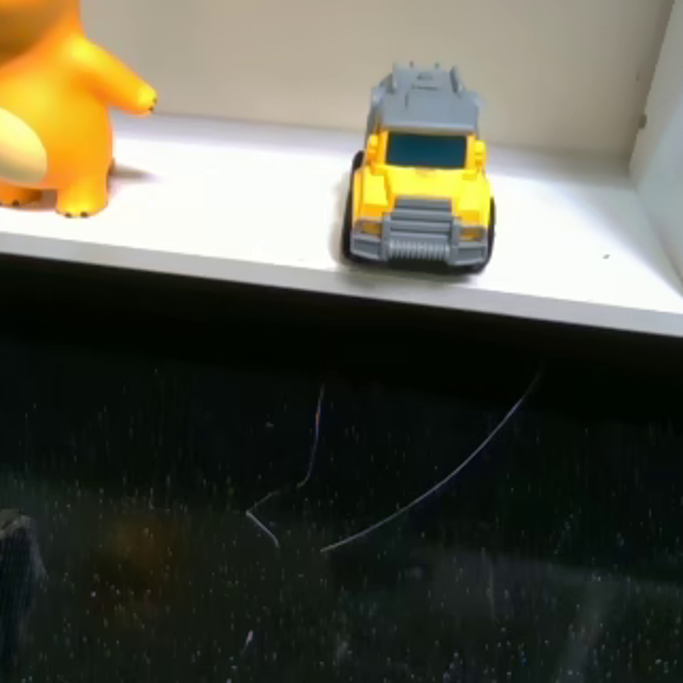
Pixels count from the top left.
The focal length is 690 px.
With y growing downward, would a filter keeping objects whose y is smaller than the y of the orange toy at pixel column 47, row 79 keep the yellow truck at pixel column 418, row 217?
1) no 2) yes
1

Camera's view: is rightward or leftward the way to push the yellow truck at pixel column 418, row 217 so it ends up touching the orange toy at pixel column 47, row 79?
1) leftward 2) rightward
1

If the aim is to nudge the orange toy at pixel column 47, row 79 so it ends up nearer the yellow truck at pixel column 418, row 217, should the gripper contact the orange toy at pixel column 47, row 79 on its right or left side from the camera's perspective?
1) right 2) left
2

